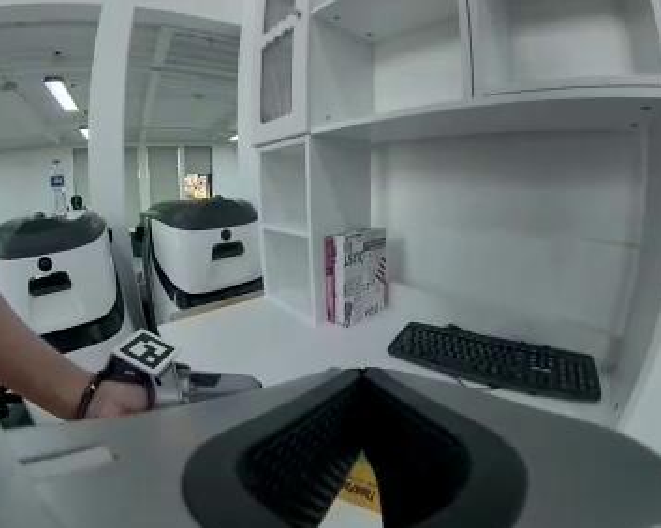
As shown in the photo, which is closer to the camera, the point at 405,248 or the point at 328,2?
the point at 328,2

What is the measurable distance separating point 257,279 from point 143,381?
1.162 m

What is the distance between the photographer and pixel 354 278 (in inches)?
28.91

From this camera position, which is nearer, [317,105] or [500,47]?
[500,47]

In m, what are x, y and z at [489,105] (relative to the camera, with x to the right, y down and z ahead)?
(0.229, -0.232, 0.336)

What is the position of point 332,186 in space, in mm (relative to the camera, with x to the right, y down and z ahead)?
(2, -201, 718)

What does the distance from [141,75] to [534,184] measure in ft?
11.781

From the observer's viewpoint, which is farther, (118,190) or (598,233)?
(118,190)

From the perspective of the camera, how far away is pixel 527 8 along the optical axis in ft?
1.254

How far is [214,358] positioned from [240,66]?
74.49 inches

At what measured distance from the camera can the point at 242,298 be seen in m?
1.044

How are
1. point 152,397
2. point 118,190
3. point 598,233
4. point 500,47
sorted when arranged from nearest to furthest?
point 152,397 → point 500,47 → point 598,233 → point 118,190

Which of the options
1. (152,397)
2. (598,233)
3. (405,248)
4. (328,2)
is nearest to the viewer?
(152,397)

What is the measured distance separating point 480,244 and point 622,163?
37.1 centimetres

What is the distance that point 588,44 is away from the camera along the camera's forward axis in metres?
0.322

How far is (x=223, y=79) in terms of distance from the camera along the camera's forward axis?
285.0 centimetres

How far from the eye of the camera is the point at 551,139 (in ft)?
1.491

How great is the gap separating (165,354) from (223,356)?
328 millimetres

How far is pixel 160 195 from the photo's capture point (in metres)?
5.067

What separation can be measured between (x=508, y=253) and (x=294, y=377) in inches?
21.80

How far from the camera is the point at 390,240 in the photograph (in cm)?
86.9

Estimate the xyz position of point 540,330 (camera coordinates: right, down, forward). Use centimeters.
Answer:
(48.2, 16.6, 54.9)

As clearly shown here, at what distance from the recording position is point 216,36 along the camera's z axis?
1.811 meters
